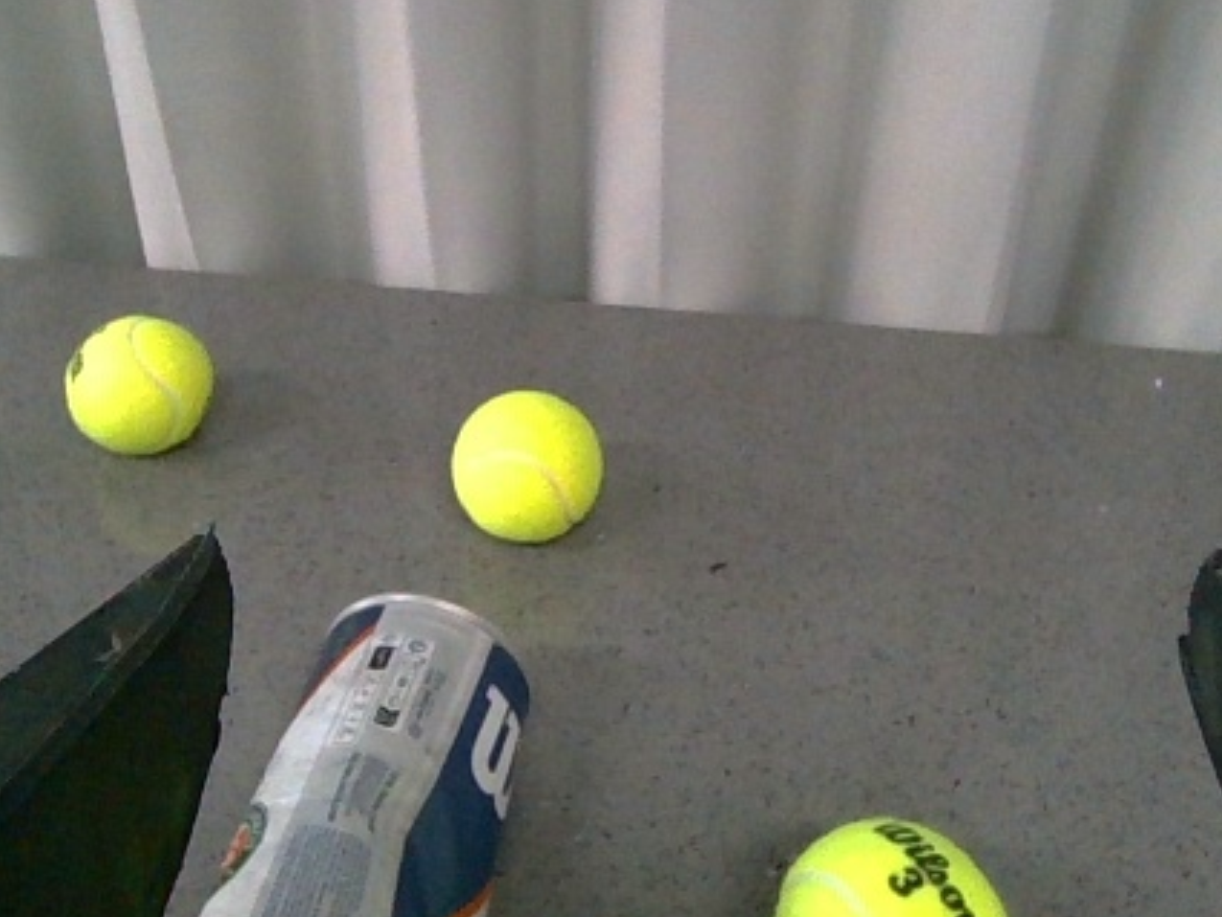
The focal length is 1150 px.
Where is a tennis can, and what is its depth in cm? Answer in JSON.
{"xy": [355, 892], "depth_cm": 30.1}
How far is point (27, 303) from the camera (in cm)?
69.5
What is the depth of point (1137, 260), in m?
0.690
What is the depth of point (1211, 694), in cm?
9.6
